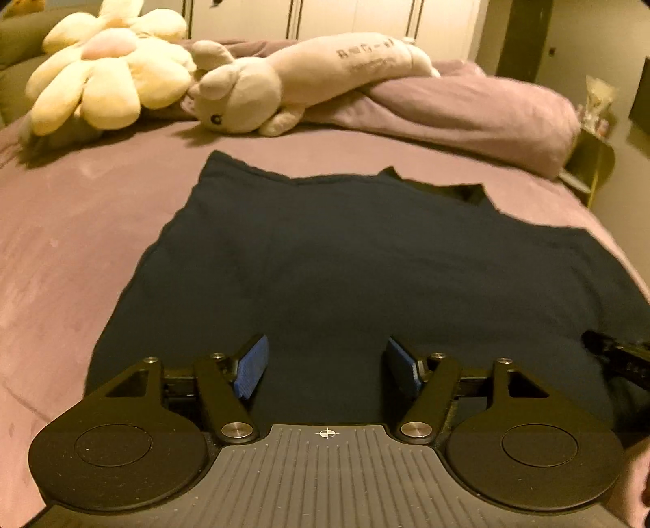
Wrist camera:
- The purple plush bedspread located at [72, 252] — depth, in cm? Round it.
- 27 cm
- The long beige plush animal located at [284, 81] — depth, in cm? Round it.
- 52 cm
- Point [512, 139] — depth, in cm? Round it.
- 56 cm
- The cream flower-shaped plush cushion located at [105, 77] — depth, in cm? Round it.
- 42 cm
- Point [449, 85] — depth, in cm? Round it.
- 59 cm
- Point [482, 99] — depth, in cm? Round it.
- 56 cm
